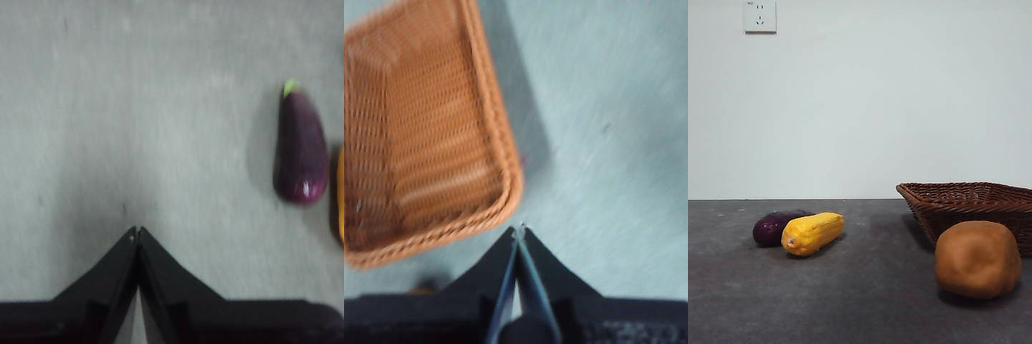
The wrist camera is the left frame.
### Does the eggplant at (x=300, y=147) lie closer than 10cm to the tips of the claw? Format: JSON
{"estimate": false}

